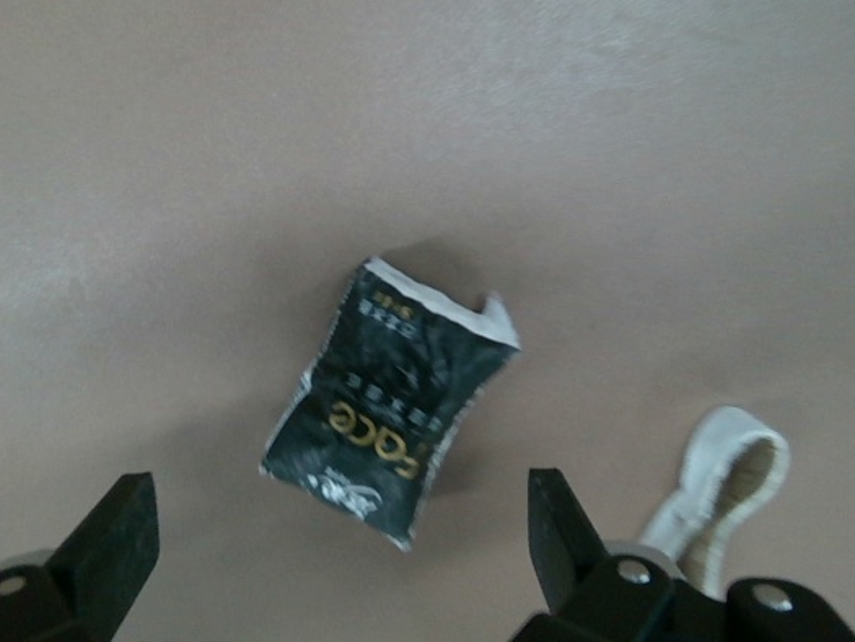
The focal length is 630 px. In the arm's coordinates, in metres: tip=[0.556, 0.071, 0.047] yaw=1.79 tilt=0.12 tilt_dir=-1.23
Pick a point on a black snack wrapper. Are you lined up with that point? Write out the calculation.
Black snack wrapper: pixel (390, 406)
Going straight down, the gripper lands at: (360, 435)
Error right in the picture ~ 0.009 m
Error up in the picture ~ 0.010 m
Picture right, in the arm's axes = (cos(yaw), sin(yaw)) = (cos(1.79), sin(1.79)) = (-0.217, 0.976)
Picture up, in the arm's axes = (-sin(yaw), cos(yaw)) = (-0.976, -0.217)
Move = error right * picture right + error up * picture up = 0.009 * (-0.217, 0.976) + 0.010 * (-0.976, -0.217) = (-0.012, 0.007) m
Target = tip + move = (0.556, 0.071) + (-0.012, 0.007) = (0.544, 0.078) m
Length of the move = sqrt((-0.012)**2 + 0.007**2) = 0.014 m
Lined up (within 0.02 m)? 0.014 < 0.02, so yes
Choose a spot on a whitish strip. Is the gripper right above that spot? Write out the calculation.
Whitish strip: pixel (723, 471)
Going straight down, the gripper lands at: (360, 435)
Error right in the picture ~ 0.113 m
Error up in the picture ~ -0.015 m
Picture right, in the arm's axes = (cos(yaw), sin(yaw)) = (cos(1.79), sin(1.79)) = (-0.217, 0.976)
Picture up, in the arm's axes = (-sin(yaw), cos(yaw)) = (-0.976, -0.217)
Move = error right * picture right + error up * picture up = 0.113 * (-0.217, 0.976) + (-0.015) * (-0.976, -0.217) = (-0.010, 0.114) m
Target = tip + move = (0.556, 0.071) + (-0.010, 0.114) = (0.546, 0.185) m
Length of the move = sqrt((-0.010)**2 + 0.114**2) = 0.114 m
Lined up (within 0.02 m)? 0.114 >= 0.02, so no
